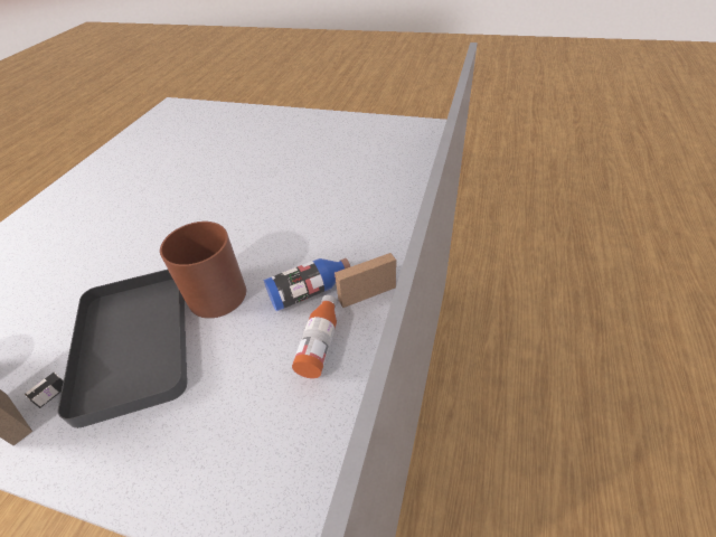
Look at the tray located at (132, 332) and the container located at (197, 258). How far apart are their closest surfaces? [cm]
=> 0.8
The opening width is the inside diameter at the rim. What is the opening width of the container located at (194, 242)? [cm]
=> 11.8
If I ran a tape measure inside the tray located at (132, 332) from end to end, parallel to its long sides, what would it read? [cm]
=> 30.4
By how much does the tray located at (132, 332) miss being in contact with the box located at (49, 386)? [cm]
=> 0.8
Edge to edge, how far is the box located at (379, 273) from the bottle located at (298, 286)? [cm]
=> 1.8
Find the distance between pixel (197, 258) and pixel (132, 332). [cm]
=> 19.1
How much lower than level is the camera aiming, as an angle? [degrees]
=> 45
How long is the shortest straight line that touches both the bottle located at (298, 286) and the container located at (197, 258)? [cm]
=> 4.8
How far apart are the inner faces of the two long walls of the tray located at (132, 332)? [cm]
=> 19.6
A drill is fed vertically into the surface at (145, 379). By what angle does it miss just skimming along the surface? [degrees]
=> 90
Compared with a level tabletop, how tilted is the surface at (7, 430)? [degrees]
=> 90
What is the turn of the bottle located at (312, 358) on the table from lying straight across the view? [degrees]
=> 78
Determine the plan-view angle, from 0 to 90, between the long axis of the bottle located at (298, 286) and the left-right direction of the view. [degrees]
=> 27
